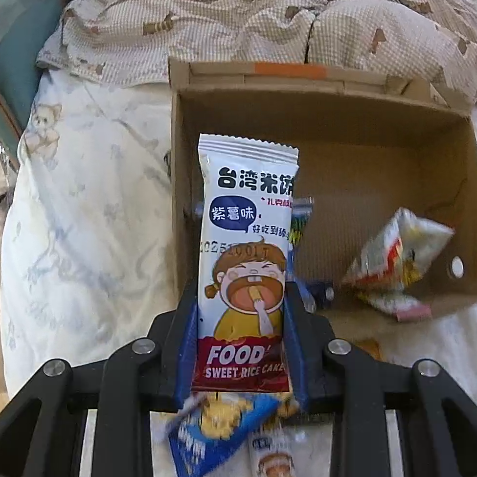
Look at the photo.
Query: To keep a napkin apart from the cardboard box seen at (380, 146), which side of the photo, right or left, should it be placed on?
Result: left
Query: If you guide a person sharing the camera's view toward the cardboard box seen at (380, 146) by clock directions, with 12 straight ahead, is it closer to 3 o'clock or 9 o'clock?
Result: 3 o'clock
